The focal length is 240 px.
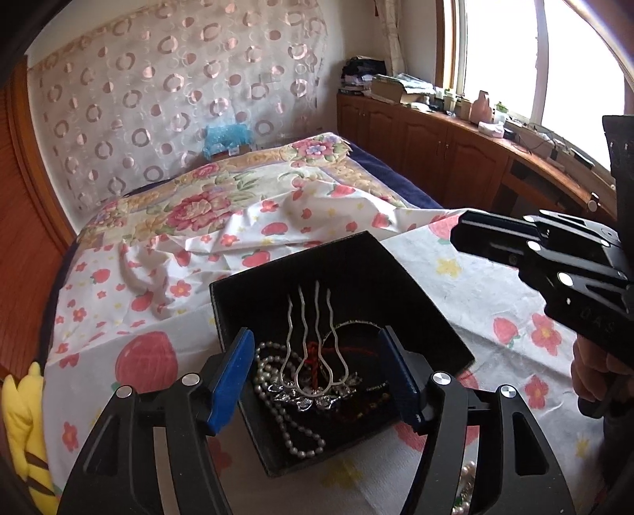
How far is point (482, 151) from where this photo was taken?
0.92 metres

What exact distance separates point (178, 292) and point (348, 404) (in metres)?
0.51

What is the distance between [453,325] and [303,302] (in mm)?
135

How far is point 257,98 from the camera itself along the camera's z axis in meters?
1.47

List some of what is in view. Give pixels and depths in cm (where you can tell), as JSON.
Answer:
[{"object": "black open box", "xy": [396, 277], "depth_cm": 16.8}, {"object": "red cord", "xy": [356, 350]}, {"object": "yellow plush toy", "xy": [23, 427]}, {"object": "pearl necklace", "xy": [277, 403]}, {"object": "silver hair comb", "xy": [305, 402], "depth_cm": 14.1}]

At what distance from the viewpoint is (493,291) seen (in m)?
0.21

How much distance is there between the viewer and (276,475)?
0.08 metres

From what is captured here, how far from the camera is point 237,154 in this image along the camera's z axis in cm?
149.3

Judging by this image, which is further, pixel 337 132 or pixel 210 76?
pixel 337 132

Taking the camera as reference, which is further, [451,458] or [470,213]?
[470,213]

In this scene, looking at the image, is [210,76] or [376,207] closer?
[376,207]

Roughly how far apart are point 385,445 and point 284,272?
0.14 metres

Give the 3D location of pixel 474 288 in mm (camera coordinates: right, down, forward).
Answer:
(164, 20, 216)

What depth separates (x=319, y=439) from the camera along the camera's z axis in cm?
13.1

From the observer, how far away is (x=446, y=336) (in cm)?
13.2

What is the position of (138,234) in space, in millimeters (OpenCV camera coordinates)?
(-696, -137, 757)

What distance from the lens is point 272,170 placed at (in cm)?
102.0

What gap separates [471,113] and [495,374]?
158.3cm
